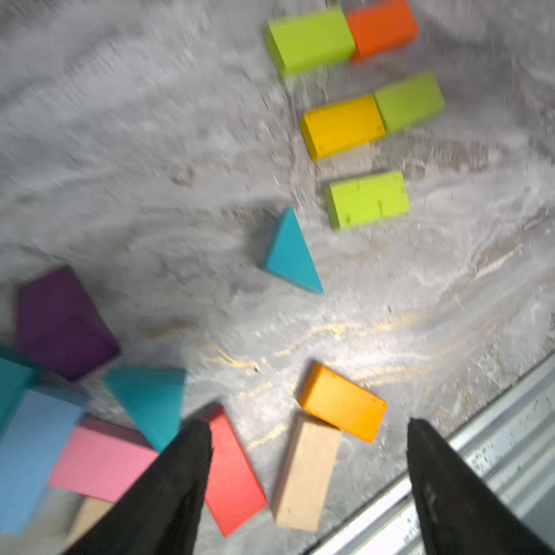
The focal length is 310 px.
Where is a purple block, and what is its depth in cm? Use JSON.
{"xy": [62, 334], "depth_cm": 16.1}
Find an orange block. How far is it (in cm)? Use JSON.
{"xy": [333, 399], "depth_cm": 20.9}
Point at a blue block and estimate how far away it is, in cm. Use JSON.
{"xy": [7, 490], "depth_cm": 15.5}
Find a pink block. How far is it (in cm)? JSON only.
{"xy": [108, 453], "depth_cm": 16.9}
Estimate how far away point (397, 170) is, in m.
0.25
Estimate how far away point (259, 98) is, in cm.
22.0
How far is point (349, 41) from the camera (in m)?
0.23
